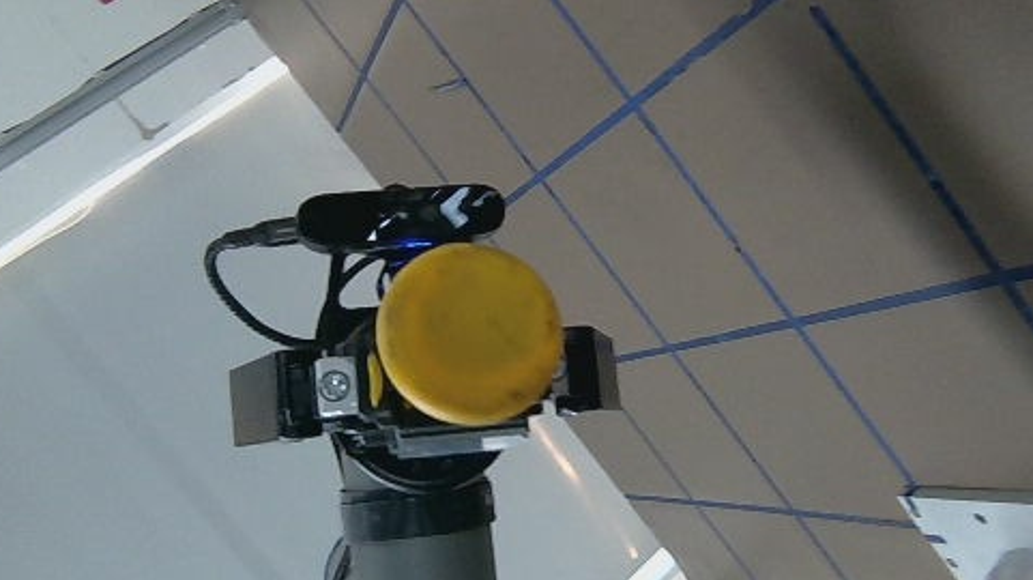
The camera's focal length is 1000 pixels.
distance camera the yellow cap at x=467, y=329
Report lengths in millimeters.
approximately 300 mm
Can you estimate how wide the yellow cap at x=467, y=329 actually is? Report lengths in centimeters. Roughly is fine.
approximately 6 cm
